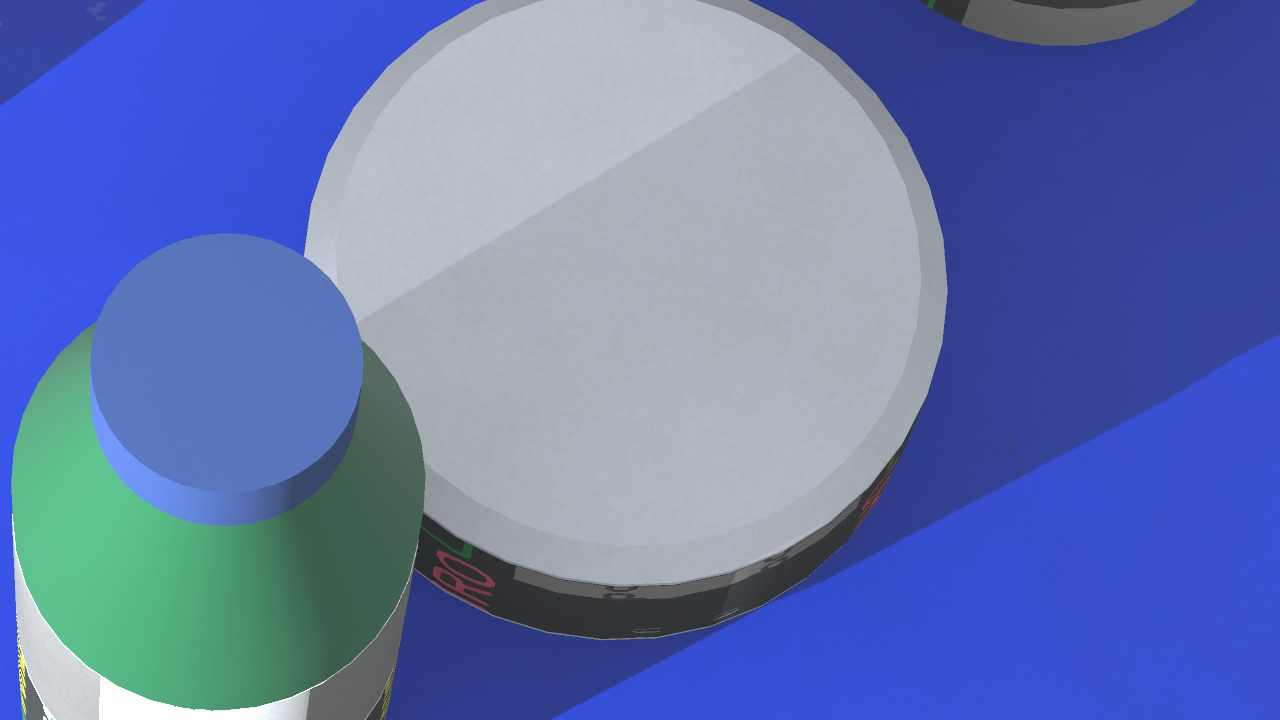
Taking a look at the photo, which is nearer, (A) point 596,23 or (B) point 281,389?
(B) point 281,389

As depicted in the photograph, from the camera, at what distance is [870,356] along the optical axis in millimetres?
777

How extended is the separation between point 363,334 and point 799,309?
0.057 m

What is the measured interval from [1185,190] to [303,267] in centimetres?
20.3

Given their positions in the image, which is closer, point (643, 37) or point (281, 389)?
point (281, 389)

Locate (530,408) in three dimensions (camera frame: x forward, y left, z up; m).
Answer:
(0.770, 0.014, -0.006)

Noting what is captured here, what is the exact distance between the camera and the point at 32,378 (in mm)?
802

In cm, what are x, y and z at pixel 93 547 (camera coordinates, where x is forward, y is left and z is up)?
(67.8, 6.2, -2.1)

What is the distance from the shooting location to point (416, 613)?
797 mm

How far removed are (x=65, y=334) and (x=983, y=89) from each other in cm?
13.2

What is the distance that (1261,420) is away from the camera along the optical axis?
2.677 feet

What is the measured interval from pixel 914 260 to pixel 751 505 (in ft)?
0.133

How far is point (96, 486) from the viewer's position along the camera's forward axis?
26.45 inches

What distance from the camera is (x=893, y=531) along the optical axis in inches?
31.74

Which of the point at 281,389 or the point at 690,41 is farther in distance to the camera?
the point at 690,41

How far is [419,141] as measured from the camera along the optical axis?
78.0cm

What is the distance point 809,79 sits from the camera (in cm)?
78.8

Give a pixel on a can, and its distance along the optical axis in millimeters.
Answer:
[636,302], 776 millimeters
